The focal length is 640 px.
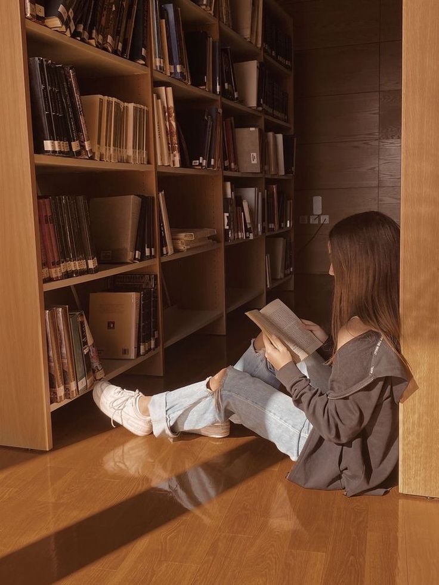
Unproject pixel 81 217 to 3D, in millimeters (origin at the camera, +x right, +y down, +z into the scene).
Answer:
(-526, -284, 2420)

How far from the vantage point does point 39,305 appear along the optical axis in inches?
82.5

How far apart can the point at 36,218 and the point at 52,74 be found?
0.50 meters

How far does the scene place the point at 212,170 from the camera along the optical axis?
369 centimetres

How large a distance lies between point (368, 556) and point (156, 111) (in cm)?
218

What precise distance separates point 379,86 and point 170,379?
4070 millimetres

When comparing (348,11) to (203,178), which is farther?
(348,11)

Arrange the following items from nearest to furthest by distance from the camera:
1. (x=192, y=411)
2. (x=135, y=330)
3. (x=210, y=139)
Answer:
(x=192, y=411) → (x=135, y=330) → (x=210, y=139)

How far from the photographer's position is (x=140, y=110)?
281 cm

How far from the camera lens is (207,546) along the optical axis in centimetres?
156

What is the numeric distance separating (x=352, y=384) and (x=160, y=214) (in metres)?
1.64

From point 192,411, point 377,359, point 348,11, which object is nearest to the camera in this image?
point 377,359

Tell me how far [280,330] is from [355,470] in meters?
0.46

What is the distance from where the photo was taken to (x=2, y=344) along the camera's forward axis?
2170 millimetres

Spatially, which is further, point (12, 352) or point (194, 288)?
point (194, 288)

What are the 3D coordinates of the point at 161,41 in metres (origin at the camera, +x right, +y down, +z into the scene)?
(-0.28, -1.19, 3.01)

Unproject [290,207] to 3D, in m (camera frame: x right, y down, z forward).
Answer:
(0.63, -0.76, 5.64)

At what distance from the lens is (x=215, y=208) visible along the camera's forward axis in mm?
3852

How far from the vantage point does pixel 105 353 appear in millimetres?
2805

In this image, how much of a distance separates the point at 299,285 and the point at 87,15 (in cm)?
384

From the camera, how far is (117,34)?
2623 millimetres

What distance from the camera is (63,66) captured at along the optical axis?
2.23 meters

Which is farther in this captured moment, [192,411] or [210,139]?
[210,139]
